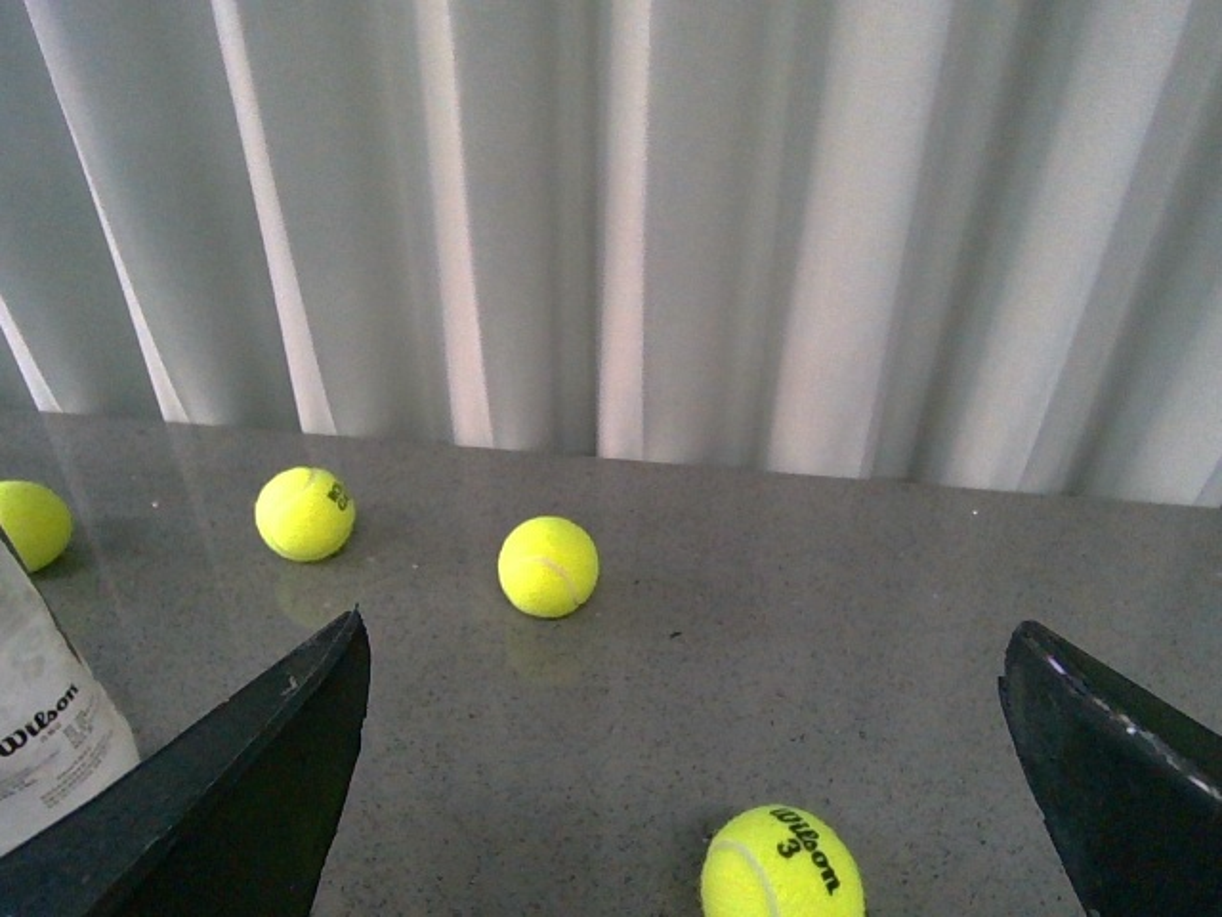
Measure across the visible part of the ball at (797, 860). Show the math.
True size ≈ 6.1 cm
Opposite edges: (705, 860), (854, 860)
Size in the image = 854 - 705 = 149 px
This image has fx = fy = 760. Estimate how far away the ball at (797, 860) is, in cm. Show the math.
Depth = focal length × true size / size in the image = 760 × 6.1 / 149 = 31.1 cm
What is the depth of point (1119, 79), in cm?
51.9
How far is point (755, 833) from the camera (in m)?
0.317
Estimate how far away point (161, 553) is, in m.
0.578
